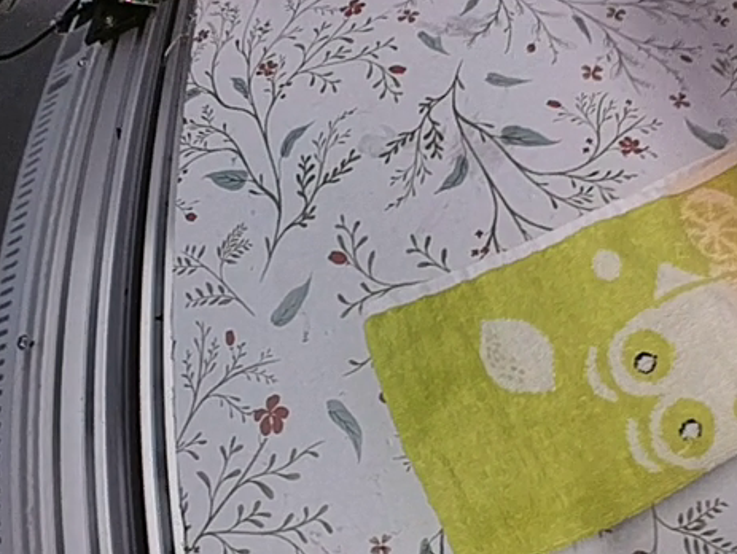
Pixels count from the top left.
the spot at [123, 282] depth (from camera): 32.1 cm.
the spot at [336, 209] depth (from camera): 29.2 cm.
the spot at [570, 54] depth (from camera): 29.7 cm.
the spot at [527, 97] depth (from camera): 29.1 cm.
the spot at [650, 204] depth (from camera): 22.8 cm.
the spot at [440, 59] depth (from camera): 32.0 cm.
